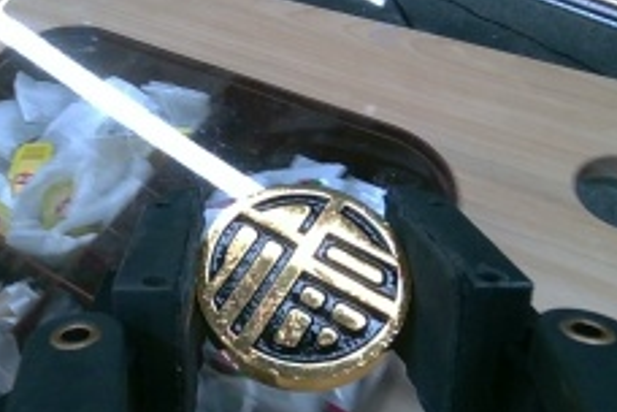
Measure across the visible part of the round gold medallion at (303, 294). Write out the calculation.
Physical span ≈ 3.1 cm
Edges: (303, 188), (303, 388)
Apparent span = 388 - 188 = 200 px
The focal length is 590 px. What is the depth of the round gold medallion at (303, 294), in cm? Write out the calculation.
Distance from the camera = focal length · physical span / apparent span = 590 · 3.1 / 200 = 9.1 cm
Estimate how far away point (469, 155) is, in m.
0.32
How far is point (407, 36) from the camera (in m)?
0.39
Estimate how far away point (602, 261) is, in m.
0.27
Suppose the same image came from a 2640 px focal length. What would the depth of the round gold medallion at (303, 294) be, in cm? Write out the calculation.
Distance from the camera = focal length · physical span / apparent span = 2640 · 3.1 / 200 = 40.9 cm
